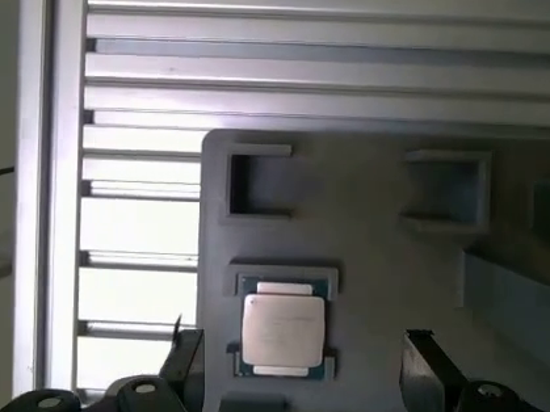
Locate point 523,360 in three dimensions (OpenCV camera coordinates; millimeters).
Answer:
(136, 85, 289)

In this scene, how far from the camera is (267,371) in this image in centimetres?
27.6

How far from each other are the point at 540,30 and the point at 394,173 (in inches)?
4.45

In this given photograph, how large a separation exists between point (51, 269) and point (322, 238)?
0.504ft

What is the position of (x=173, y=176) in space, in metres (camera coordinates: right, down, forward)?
(-0.056, -0.017, 0.288)

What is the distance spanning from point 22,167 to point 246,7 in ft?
0.502

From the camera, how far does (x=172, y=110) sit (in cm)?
28.6

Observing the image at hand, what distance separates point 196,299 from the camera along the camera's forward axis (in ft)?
0.944

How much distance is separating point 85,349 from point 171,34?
0.184m

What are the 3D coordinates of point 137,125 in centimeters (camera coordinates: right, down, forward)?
(-7.7, -4.5, 28.7)

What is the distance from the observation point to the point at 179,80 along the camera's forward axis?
28.5cm

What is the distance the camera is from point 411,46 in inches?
11.15

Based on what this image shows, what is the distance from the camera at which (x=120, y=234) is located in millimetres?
290

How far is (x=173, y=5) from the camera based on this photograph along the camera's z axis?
282mm

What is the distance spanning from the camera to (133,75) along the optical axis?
284 mm

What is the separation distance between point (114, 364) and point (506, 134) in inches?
9.99

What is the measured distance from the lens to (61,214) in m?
0.289

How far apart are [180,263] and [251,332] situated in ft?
0.185
